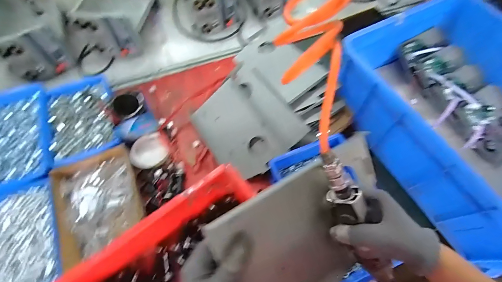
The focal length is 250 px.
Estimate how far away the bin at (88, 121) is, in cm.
69.8
